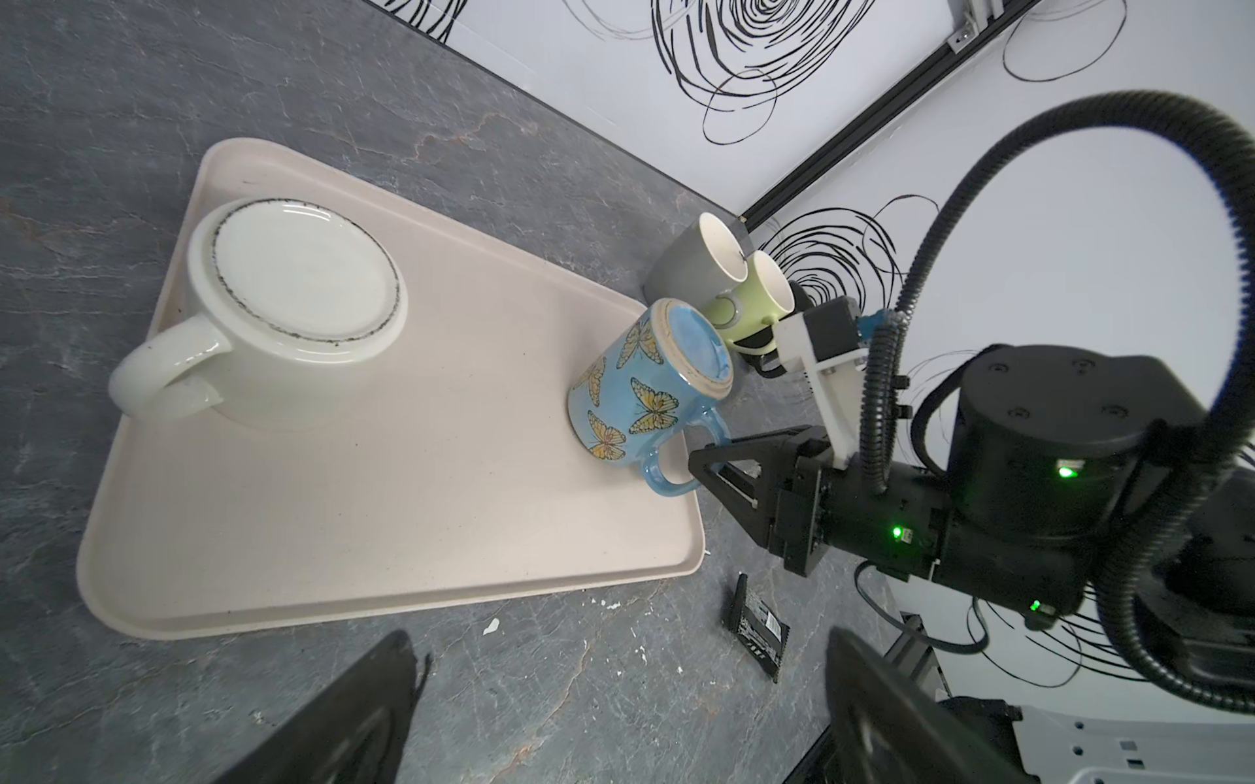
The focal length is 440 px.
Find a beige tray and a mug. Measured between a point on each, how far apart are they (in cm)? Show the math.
Beige tray: at (446, 499), depth ≈ 27.8 cm
Mug: at (651, 387), depth ≈ 30.9 cm
Offset in the image plane ≈ 14.8 cm
Depth offset = 30.9 − 27.8 = 3.1 cm
Distance = √(offset in the image plane² + depth offset²) = √(14.8² + 3.1²) = 15.1 cm
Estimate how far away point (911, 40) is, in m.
0.650
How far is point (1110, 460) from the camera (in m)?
0.157
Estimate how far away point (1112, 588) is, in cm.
18.0
